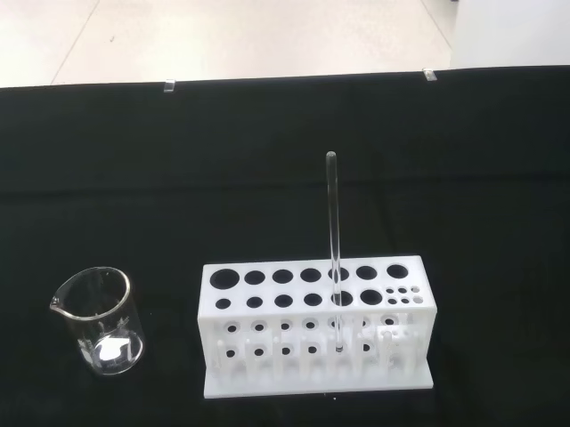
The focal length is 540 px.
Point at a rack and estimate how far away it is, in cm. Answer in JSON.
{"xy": [317, 334], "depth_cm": 54.9}
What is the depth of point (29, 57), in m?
2.81
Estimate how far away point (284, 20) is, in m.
3.11
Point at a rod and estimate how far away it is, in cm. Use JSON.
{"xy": [334, 222], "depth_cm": 47.6}
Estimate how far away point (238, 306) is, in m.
0.52
